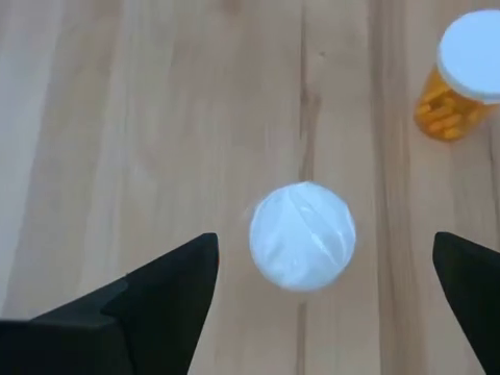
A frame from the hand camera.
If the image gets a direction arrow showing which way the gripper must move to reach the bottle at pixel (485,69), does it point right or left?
right
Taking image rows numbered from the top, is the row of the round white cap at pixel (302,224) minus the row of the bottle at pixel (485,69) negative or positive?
positive
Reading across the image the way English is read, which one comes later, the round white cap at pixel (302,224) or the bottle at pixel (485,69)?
the bottle
